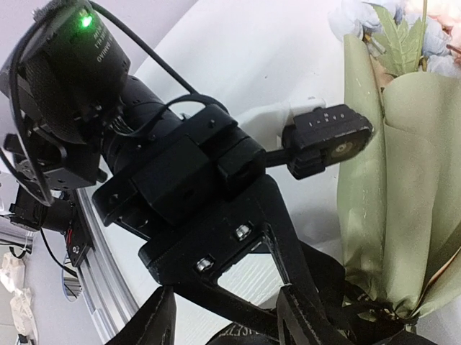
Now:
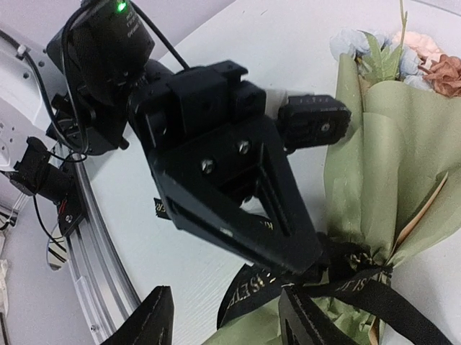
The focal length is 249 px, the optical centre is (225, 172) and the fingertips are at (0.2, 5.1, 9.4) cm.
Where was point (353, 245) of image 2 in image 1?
[372, 303]
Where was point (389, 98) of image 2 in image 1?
[415, 97]
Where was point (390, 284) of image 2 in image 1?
[415, 331]
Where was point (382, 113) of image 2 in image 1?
[408, 121]
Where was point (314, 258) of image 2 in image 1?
out of view
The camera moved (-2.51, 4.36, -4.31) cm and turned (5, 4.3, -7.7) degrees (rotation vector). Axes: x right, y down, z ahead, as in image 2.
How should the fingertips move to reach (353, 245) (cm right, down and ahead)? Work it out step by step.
In image 1: (372, 303)
Lens distortion: too large to triangulate
Estimated depth: about 15.8 cm
Right of the camera: about 9.2 cm
Down from the camera: about 5.2 cm
Offset = (right, down, depth) - fingertips = (9.2, 5.2, 15.8) - (0.2, 5.1, 9.4) = (9.0, 0.1, 6.4) cm
Between the fingers? no
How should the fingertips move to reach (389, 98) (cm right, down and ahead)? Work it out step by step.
In image 1: (415, 97)
Lens distortion: too large to triangulate
Estimated depth: about 17.5 cm
Right of the camera: about 14.1 cm
Down from the camera: about -6.4 cm
Offset = (right, down, depth) - fingertips = (14.1, -6.4, 17.5) - (0.2, 5.1, 9.4) = (13.9, -11.5, 8.1) cm
Between the fingers? no
